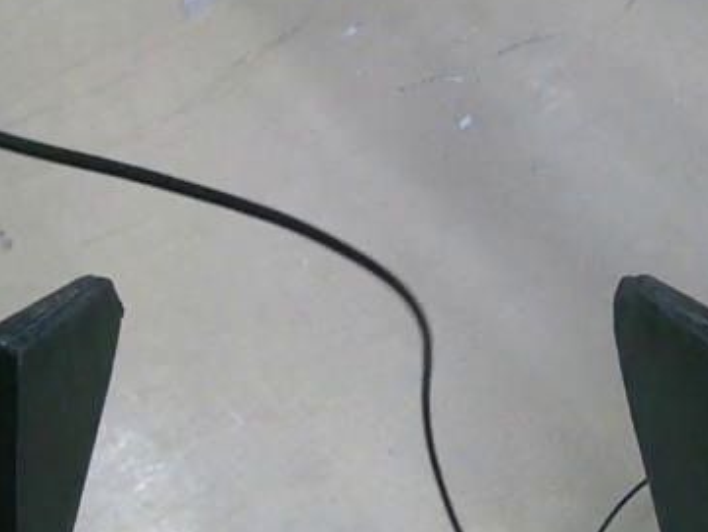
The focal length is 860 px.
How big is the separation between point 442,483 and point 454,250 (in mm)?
84

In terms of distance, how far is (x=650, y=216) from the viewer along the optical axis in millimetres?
306

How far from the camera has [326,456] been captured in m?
0.304

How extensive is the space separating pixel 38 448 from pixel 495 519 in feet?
0.642

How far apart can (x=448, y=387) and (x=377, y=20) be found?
0.165 m

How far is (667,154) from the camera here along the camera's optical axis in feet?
1.027

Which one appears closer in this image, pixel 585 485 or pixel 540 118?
pixel 585 485

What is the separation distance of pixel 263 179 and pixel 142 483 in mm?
126

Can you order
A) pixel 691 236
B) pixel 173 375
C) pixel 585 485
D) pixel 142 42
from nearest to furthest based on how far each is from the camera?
pixel 585 485 < pixel 691 236 < pixel 173 375 < pixel 142 42

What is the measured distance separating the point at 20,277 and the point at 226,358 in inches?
4.10

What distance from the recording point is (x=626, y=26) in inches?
13.24

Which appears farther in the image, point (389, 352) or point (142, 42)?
point (142, 42)

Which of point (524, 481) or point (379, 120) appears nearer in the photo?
point (524, 481)

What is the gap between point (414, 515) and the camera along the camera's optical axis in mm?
289

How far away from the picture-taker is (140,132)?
377 mm

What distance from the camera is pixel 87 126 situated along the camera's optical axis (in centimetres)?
38.6

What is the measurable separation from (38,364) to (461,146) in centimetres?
24.2

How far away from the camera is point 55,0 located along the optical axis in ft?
1.382

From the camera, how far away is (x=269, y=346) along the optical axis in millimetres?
324

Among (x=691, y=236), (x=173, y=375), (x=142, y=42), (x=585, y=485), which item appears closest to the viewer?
(x=585, y=485)

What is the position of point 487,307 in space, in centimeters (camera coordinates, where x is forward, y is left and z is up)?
(30.9, -4.8, -1.4)

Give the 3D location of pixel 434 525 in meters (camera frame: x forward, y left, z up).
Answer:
(0.286, -0.027, -0.085)

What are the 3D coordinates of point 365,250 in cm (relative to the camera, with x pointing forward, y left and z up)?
(32.9, -0.5, 0.6)
